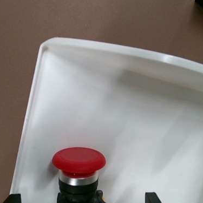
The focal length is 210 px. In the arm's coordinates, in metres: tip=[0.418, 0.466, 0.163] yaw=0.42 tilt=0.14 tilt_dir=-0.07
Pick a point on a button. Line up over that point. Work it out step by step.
Button: pixel (78, 161)
Where the gripper would land: (83, 196)
Offset right in the picture: about -0.003 m
Offset up in the picture: about 0.034 m
Picture right, in the arm's axes = (cos(yaw), sin(yaw)) = (cos(0.42), sin(0.42)) = (0.913, 0.408)
Picture up, in the arm's axes = (-sin(yaw), cos(yaw)) = (-0.408, 0.913)
Move = offset right * picture right + offset up * picture up = -0.003 * (0.913, 0.408) + 0.034 * (-0.408, 0.913) = (-0.017, 0.030) m
Goal = tip + move = (0.418, 0.466) + (-0.017, 0.030) = (0.401, 0.496) m
Distance to move = sqrt((-0.017)^2 + 0.030^2) = 0.034 m
Lined up to begin with (within 0.02 m)? 0.034 >= 0.02, so no
